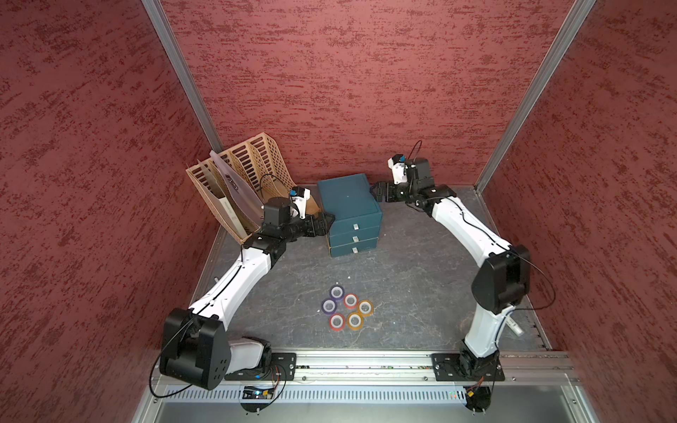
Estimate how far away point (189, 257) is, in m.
0.92
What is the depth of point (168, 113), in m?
0.80
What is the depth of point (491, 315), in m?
0.54
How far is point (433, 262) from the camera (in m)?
0.98
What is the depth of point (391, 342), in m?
0.81
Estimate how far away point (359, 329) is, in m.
0.83
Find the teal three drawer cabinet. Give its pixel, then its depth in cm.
(354, 228), 85.0 cm
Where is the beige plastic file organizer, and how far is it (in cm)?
(237, 186), 107.1 cm
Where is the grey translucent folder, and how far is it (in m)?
(251, 205), 1.148 m
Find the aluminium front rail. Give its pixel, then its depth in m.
(345, 369), 0.768 m
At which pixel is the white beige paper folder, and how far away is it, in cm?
(220, 194), 78.6 cm
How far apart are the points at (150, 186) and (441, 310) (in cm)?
98.8
